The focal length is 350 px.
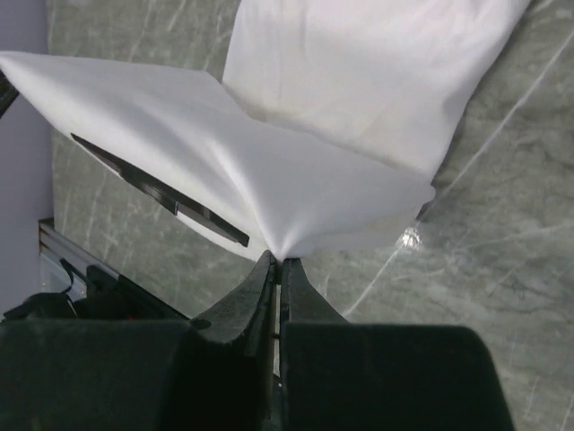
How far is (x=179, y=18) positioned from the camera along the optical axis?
408 mm

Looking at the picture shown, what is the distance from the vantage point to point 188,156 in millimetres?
175

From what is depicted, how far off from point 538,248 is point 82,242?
0.668 m

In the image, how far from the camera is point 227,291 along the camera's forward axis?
43.7 centimetres

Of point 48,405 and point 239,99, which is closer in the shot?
point 48,405

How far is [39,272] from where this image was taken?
733mm

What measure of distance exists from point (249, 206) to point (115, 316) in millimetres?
475

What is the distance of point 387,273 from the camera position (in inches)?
12.50

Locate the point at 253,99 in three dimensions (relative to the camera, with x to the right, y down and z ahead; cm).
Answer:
(-4.1, -11.5, 35.5)

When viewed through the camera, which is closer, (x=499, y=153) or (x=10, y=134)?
(x=499, y=153)

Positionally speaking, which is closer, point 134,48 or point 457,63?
point 457,63

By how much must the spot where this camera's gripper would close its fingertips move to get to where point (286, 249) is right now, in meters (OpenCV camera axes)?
(0.002, -0.005, -0.011)

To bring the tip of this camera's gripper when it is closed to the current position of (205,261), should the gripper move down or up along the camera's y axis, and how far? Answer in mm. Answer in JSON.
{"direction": "down", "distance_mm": 43}

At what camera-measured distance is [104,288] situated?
0.585 meters

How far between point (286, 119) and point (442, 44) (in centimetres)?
14.5

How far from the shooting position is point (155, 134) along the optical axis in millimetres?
180

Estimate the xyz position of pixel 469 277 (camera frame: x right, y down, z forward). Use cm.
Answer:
(14.0, 5.1, 28.0)

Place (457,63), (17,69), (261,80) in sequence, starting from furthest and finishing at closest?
1. (261,80)
2. (457,63)
3. (17,69)

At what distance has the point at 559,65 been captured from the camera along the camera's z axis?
22.9 centimetres

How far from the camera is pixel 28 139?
0.638 m

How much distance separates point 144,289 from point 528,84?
1.752 ft

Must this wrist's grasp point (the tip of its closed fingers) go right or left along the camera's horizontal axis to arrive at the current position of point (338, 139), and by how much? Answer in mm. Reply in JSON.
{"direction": "right", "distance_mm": 44}

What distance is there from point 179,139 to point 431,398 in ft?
0.576

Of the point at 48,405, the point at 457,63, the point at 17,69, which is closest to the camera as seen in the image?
the point at 48,405

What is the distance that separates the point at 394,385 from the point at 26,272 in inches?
34.93

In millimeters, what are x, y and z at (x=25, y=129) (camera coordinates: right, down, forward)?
(-486, -152, 631)

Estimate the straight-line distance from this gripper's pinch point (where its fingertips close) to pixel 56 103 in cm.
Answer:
16.0
